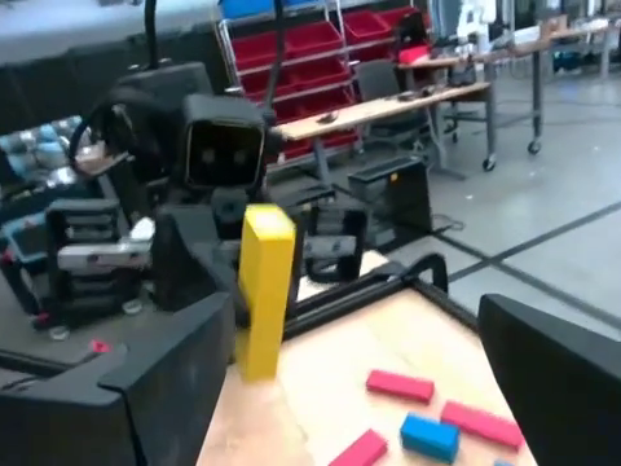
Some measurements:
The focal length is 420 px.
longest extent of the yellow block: 3.1 inches
